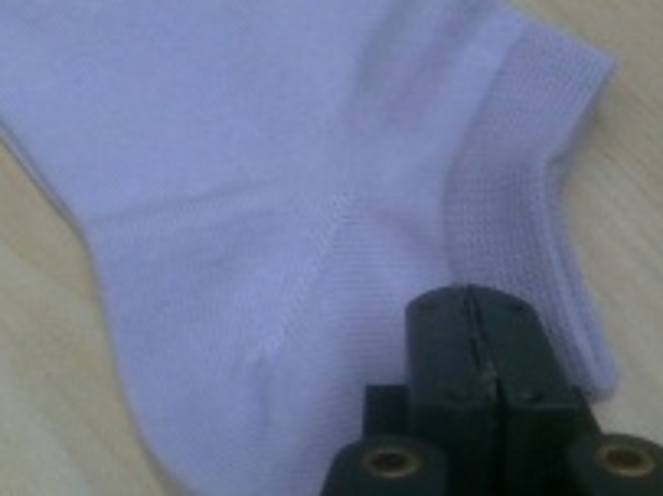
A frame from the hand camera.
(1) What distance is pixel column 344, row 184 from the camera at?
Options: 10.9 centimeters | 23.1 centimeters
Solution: 10.9 centimeters
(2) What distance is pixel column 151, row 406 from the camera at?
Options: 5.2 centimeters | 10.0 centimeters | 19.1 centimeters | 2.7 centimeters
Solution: 10.0 centimeters
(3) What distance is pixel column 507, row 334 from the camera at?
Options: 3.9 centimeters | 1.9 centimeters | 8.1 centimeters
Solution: 8.1 centimeters
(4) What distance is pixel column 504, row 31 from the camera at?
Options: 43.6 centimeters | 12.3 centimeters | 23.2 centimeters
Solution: 12.3 centimeters
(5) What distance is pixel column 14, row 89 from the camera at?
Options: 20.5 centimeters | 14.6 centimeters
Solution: 14.6 centimeters
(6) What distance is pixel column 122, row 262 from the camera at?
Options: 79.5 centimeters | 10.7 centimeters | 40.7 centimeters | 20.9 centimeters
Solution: 10.7 centimeters
